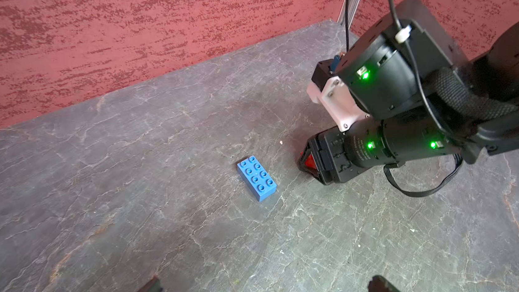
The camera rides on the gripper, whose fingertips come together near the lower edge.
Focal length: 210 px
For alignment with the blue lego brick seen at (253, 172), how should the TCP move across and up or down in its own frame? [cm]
left 2.0, down 6.2
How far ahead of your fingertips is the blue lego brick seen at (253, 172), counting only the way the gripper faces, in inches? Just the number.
8.7
